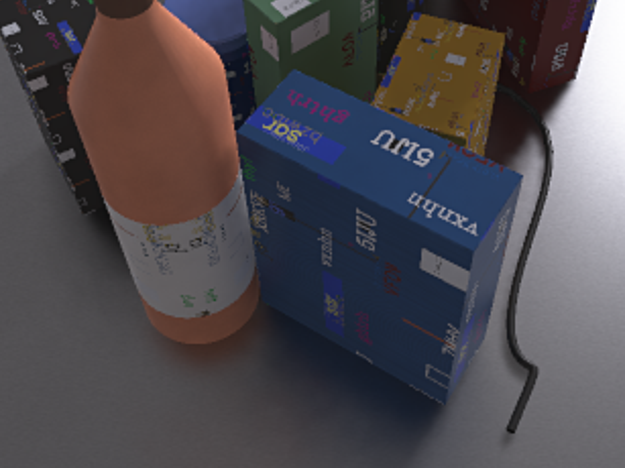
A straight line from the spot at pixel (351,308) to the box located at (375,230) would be 10.8 cm long.
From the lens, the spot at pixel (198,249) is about 58.2 cm away.
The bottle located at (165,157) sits 50.2 cm from the camera.
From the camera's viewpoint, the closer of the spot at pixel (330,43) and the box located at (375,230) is the box located at (375,230).
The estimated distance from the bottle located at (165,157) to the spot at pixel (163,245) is 8.6 cm.
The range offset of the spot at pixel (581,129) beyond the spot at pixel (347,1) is 13.6 cm.
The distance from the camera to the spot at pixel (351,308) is 61.9 cm.
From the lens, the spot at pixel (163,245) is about 57.1 cm away.
